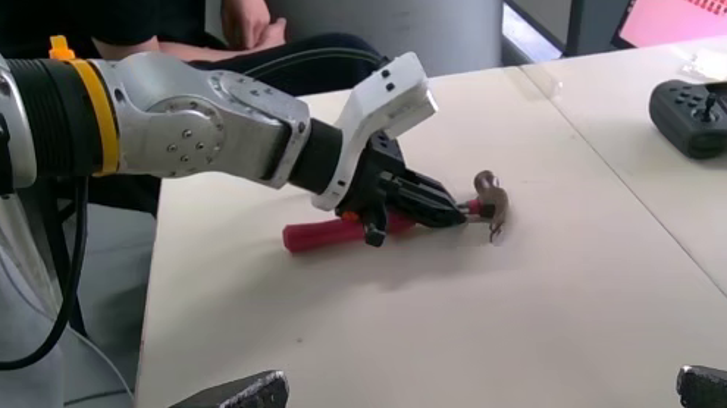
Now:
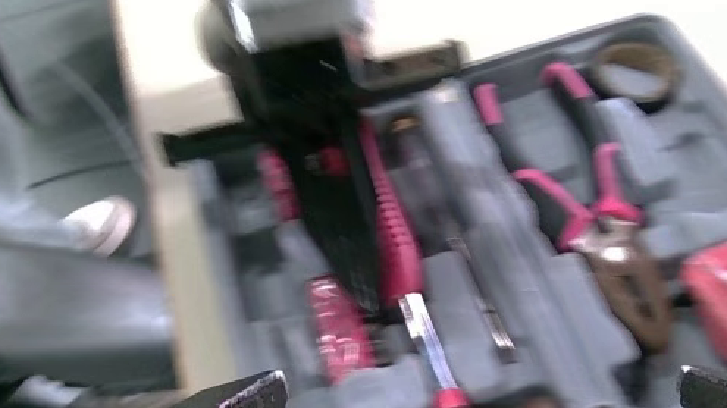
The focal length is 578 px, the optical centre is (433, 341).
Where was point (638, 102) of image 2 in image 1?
out of view
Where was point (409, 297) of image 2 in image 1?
out of view
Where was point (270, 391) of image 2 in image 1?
on the gripper
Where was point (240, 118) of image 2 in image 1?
out of view
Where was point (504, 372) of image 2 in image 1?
out of view
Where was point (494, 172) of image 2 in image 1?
out of view
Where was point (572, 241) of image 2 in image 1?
out of view
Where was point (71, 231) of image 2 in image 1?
out of view
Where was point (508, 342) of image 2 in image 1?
out of view
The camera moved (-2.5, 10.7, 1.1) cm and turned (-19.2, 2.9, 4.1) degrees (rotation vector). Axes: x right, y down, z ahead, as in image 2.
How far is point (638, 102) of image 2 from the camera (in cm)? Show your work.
Match in image 1: out of view, so can't triangulate
Depth ≈ 28.0 cm
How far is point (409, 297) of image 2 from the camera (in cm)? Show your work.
Match in image 1: out of view, so can't triangulate
Depth ≈ 23.7 cm
